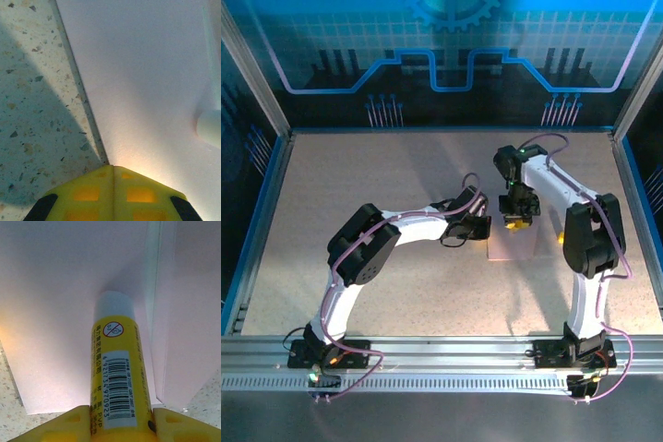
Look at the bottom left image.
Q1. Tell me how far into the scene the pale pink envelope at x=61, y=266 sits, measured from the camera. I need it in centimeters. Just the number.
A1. 13.1

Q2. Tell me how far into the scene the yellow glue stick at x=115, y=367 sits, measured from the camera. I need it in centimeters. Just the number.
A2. 9.2

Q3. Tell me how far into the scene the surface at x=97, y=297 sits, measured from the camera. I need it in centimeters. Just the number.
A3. 14.1

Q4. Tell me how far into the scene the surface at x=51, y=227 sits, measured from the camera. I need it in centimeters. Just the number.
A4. 12.1

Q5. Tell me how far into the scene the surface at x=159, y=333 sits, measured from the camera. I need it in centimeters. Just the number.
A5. 15.6

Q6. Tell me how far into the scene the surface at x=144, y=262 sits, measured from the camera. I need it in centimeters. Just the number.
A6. 13.2

